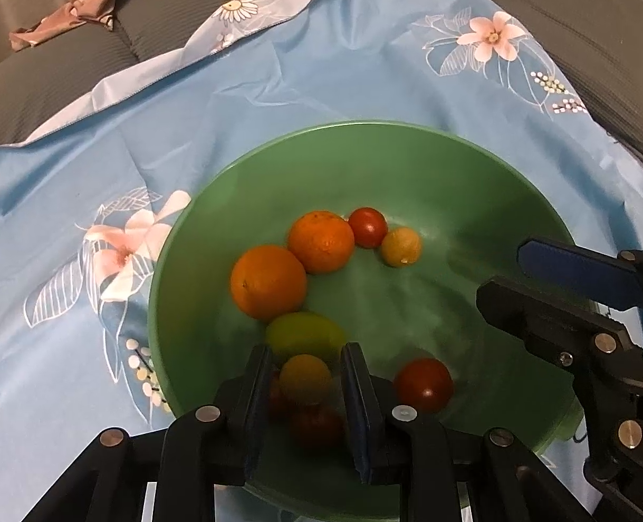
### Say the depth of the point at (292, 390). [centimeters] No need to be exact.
14 cm.

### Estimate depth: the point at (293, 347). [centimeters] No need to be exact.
16 cm.

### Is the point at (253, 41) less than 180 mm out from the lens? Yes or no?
No.

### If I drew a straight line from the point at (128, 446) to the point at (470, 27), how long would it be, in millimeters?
609 mm.

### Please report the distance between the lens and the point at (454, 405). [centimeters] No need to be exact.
16 cm.

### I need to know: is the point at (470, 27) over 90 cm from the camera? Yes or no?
No.

